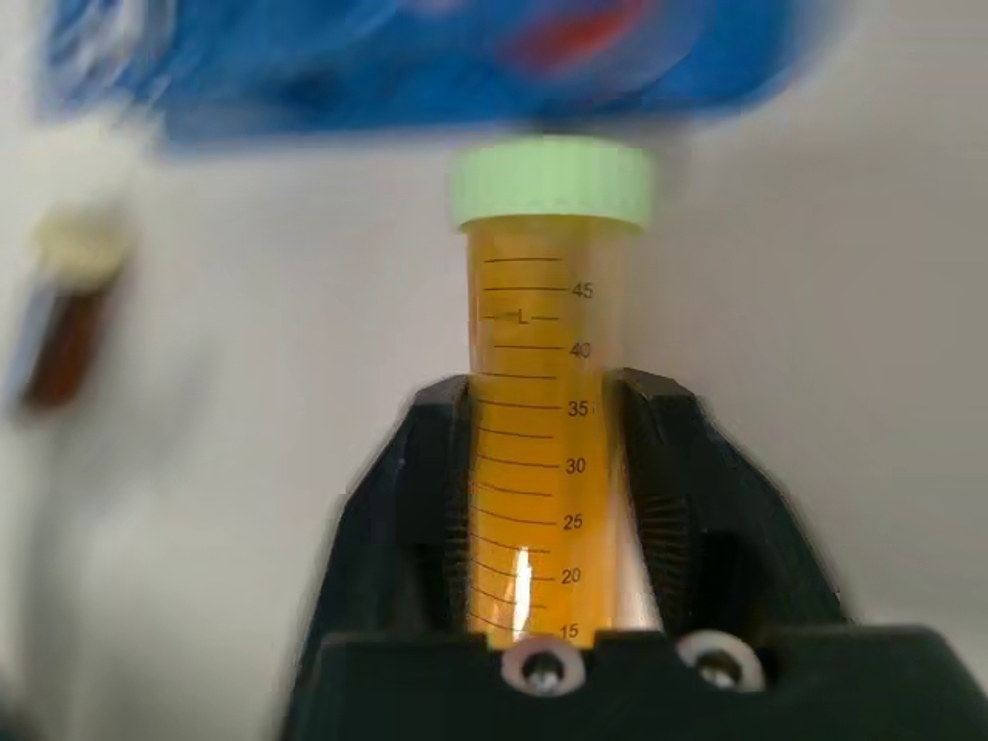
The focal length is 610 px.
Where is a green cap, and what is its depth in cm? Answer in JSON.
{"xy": [553, 176], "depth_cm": 9.0}
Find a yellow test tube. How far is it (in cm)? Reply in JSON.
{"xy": [550, 207], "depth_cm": 9.1}
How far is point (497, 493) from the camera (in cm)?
10.4
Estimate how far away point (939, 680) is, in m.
0.05
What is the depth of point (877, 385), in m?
0.09
